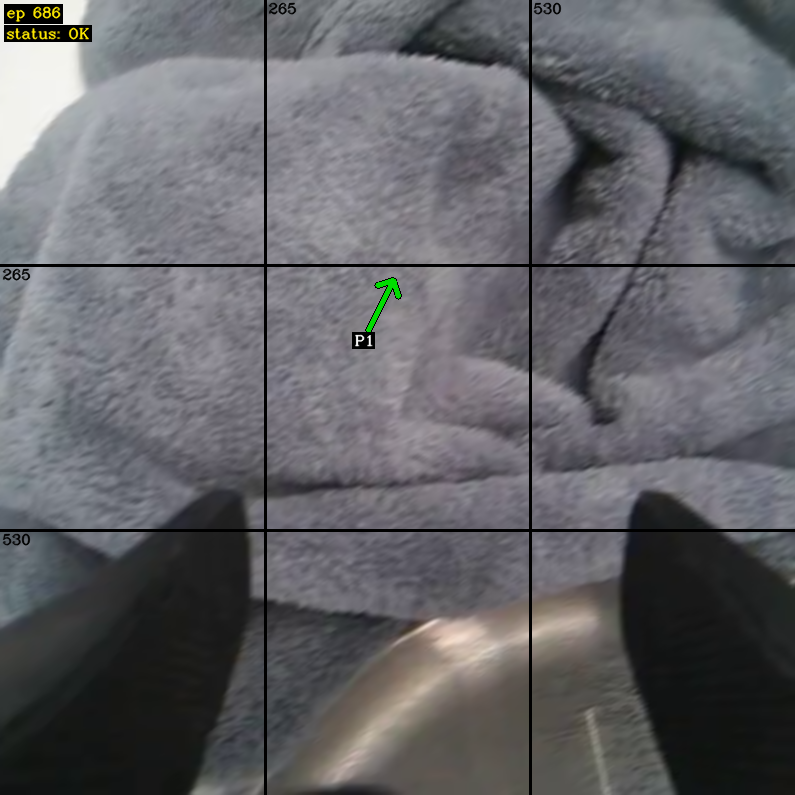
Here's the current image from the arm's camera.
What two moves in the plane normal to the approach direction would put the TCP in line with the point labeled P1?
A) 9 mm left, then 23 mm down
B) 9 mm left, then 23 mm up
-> B)
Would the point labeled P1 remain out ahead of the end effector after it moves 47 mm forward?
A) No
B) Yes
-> B)
